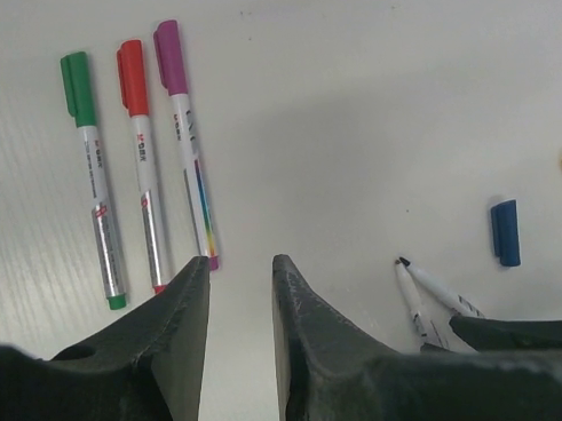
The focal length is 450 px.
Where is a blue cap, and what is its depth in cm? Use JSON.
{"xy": [505, 231], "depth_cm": 27.9}
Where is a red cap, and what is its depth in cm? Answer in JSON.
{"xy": [131, 71], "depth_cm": 24.2}
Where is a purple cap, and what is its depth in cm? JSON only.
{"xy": [166, 40], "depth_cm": 24.6}
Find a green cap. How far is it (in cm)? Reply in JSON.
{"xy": [74, 69], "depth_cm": 23.6}
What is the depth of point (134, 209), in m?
0.247
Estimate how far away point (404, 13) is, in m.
0.281
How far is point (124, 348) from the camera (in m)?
0.077
